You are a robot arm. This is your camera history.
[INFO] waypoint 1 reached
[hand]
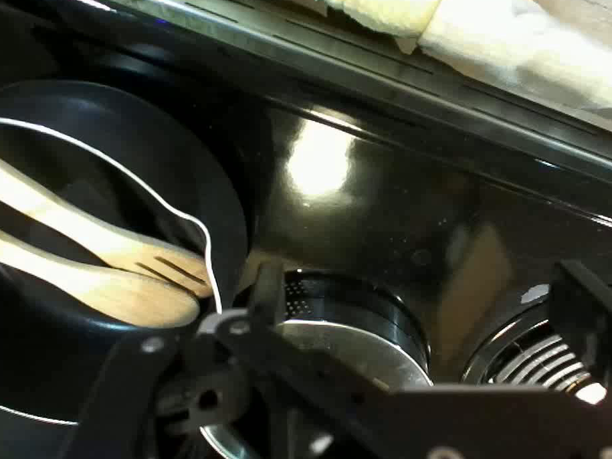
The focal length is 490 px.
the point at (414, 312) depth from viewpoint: 38.9 cm
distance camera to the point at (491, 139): 30.7 cm
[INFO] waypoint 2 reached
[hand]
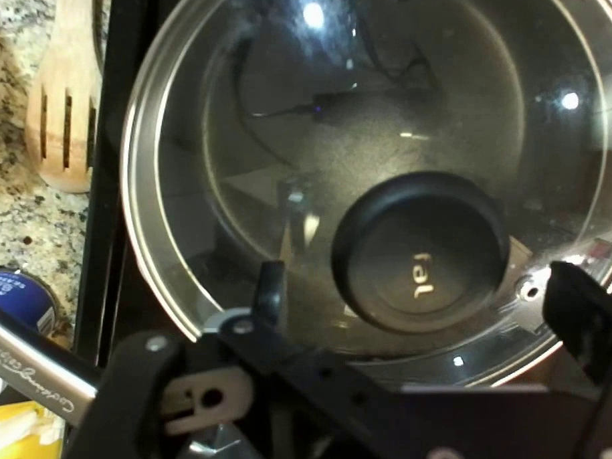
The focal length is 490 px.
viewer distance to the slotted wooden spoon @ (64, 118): 32.6 cm
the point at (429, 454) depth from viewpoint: 6.9 cm
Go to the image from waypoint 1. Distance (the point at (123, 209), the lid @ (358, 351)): 20.1 cm
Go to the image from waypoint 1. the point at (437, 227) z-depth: 34.7 cm
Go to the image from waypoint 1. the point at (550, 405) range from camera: 9.0 cm
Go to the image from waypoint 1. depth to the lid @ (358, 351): 37.3 cm
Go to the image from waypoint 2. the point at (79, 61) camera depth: 31.4 cm
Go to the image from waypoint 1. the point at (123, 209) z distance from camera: 35.3 cm
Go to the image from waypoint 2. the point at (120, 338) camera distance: 33.7 cm
